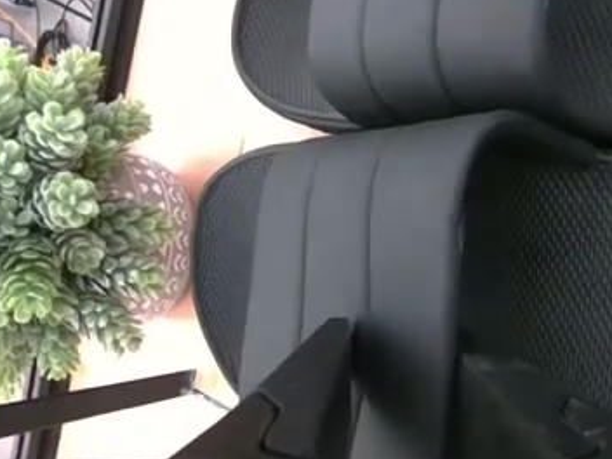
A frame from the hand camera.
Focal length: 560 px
[request] what's the gap in depth from the spot at pixel 261,42 to the spot at pixel 72,239
[reply] 46 millimetres
[request] Quick sanity check: the spot at pixel 477,418 more than 200 millimetres out from the camera?
[reply] no
[request] Please compare the spot at pixel 346,56 and the spot at pixel 110,122 and say which is nearer to the camera.
[reply] the spot at pixel 346,56
[request] Give me the range from the camera to the spot at pixel 454,383.
[reply] 90 millimetres
